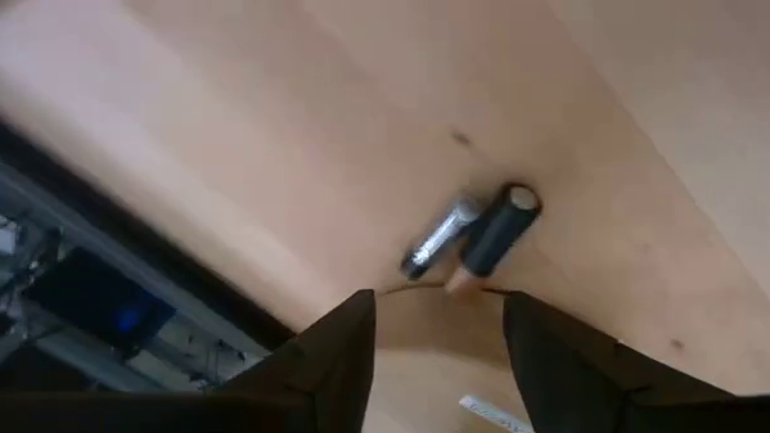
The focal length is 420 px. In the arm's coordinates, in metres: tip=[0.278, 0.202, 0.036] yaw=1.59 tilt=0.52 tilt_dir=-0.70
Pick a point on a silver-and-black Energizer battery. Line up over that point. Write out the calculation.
Silver-and-black Energizer battery: at (463, 212)
Going straight down, the gripper lands at: (481, 224)
Error right in the picture ≈ -0.006 m
Error up in the picture ≈ 0.001 m
Picture right, in the arm's axes = (cos(yaw), sin(yaw)) = (cos(1.59), sin(1.59)) = (-0.019, 1.000)
Picture up, in the arm's axes = (-sin(yaw), cos(yaw)) = (-1.000, -0.019)
Move = error right * picture right + error up * picture up = -0.006 * (-0.019, 1.000) + 0.001 * (-1.000, -0.019) = (-0.001, -0.006) m
Target = tip + move = (0.278, 0.202) + (-0.001, -0.006) = (0.277, 0.196) m
Length of the move = sqrt((-0.001)^2 + (-0.006)^2) = 0.006 m
Lined up to begin with (within 0.02 m)? 0.006 < 0.02, so yes
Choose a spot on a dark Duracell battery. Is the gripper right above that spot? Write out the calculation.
Dark Duracell battery: at (514, 210)
Going straight down, the gripper lands at: (481, 224)
Error right in the picture ≈ 0.010 m
Error up in the picture ≈ 0.009 m
Picture right, in the arm's axes = (cos(yaw), sin(yaw)) = (cos(1.59), sin(1.59)) = (-0.019, 1.000)
Picture up, in the arm's axes = (-sin(yaw), cos(yaw)) = (-1.000, -0.019)
Move = error right * picture right + error up * picture up = 0.010 * (-0.019, 1.000) + 0.009 * (-1.000, -0.019) = (-0.009, 0.010) m
Target = tip + move = (0.278, 0.202) + (-0.009, 0.010) = (0.269, 0.212) m
Length of the move = sqrt((-0.009)^2 + 0.010^2) = 0.013 m
Lined up (within 0.02 m)? 0.013 < 0.02, so yes
